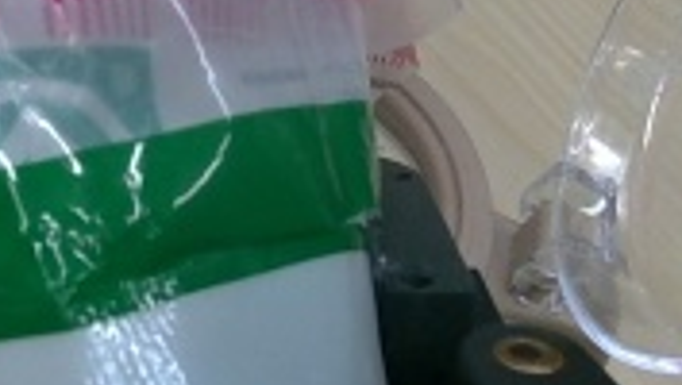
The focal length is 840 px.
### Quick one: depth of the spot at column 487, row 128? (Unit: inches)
11.2 in

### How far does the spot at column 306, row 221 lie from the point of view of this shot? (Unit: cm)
7.6 cm

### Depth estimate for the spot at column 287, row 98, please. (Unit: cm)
7.7 cm

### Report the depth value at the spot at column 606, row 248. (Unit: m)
0.133 m

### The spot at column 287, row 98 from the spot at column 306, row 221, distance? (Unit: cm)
1.1 cm

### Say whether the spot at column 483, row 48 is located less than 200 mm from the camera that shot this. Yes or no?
no

